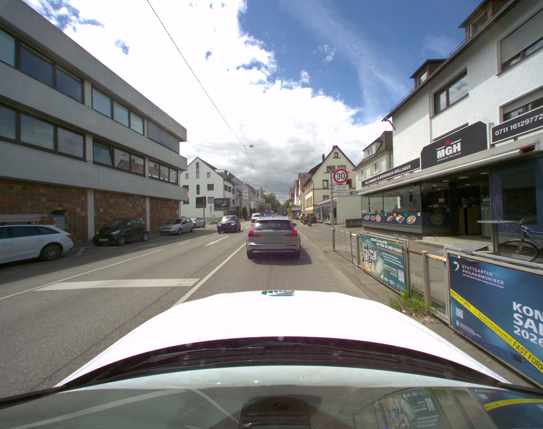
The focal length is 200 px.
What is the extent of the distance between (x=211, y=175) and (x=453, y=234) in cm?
4963

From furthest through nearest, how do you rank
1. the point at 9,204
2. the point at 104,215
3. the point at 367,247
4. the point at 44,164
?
the point at 104,215, the point at 44,164, the point at 9,204, the point at 367,247

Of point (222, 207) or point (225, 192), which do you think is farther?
point (225, 192)

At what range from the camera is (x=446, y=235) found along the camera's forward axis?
342 inches

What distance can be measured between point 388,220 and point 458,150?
534cm

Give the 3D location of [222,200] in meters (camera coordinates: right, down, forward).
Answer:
(-11.46, -2.69, 44.17)

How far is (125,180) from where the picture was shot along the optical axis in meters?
15.8

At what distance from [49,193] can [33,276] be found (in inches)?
342

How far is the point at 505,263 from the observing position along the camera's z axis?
522 centimetres

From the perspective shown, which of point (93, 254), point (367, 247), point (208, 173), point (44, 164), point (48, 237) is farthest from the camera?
point (208, 173)

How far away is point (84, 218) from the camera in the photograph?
13.2 metres

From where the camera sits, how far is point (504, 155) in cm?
530

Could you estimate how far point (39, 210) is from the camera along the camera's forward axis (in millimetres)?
10906

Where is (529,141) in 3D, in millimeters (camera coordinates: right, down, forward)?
(6296, -1739, 5023)

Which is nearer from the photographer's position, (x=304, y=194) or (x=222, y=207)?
(x=222, y=207)

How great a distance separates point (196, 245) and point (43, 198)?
8985mm

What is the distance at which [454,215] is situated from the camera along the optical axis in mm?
8847

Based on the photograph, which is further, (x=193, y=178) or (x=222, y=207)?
(x=193, y=178)

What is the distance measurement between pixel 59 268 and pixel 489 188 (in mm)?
13539

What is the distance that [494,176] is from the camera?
5.96 metres

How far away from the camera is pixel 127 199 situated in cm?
1671

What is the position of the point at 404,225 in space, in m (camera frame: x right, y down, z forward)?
(6.56, 0.64, 10.35)

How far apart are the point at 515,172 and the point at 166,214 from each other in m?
24.1
